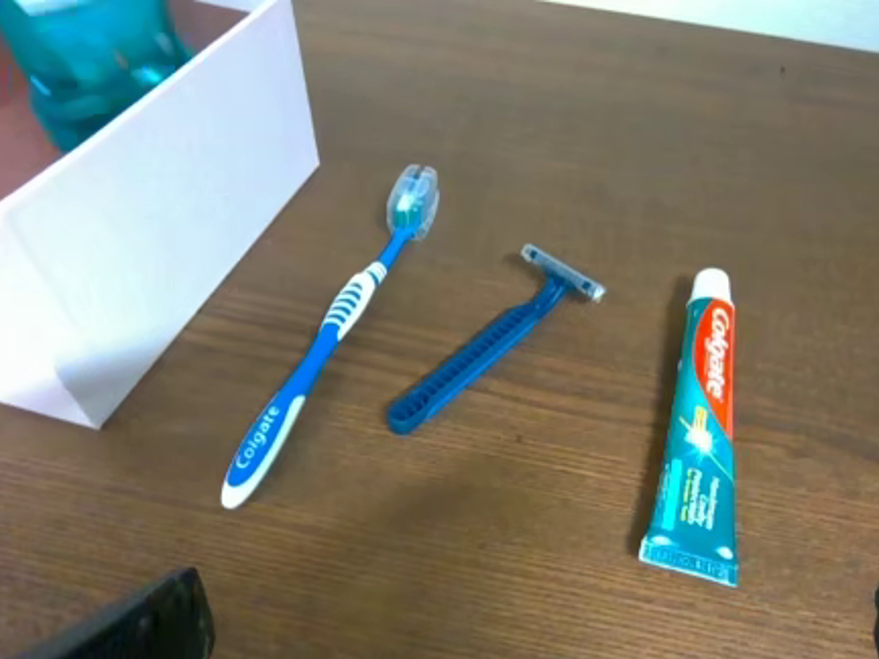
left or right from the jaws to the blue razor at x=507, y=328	left
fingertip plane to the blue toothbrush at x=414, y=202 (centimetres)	25.8
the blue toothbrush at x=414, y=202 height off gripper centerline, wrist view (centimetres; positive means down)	-0.8
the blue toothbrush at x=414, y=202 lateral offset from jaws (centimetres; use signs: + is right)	-5.8
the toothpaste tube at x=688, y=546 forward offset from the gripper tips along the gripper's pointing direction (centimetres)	11.1
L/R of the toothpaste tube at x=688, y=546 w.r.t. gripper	right
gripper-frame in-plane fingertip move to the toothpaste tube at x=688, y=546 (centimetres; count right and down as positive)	(5.6, 8.2)
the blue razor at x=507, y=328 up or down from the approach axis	down
